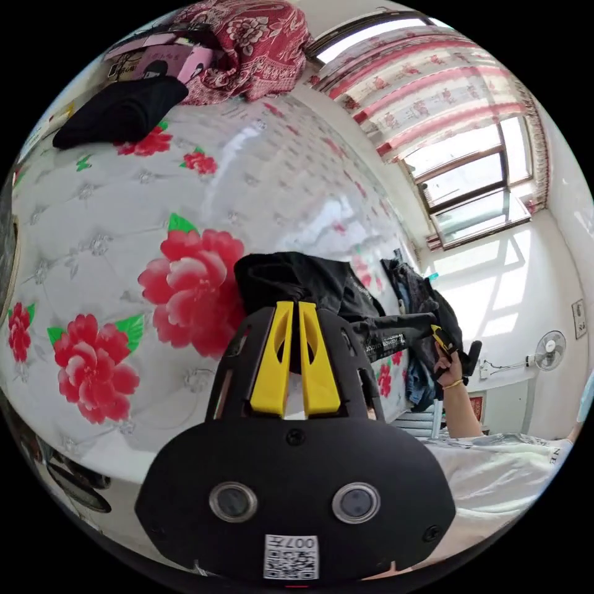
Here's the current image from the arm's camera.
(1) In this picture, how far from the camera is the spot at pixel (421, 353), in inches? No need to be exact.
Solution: About 30 inches from the camera.
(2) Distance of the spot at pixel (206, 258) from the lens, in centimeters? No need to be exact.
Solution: That's 24 centimeters.
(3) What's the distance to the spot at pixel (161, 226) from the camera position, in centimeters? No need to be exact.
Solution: The spot at pixel (161, 226) sits about 19 centimeters away.
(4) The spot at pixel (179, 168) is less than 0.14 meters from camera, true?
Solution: no
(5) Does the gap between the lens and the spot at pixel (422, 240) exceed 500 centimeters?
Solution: no
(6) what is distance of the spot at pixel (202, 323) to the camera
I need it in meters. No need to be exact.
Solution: Maybe 0.21 meters.
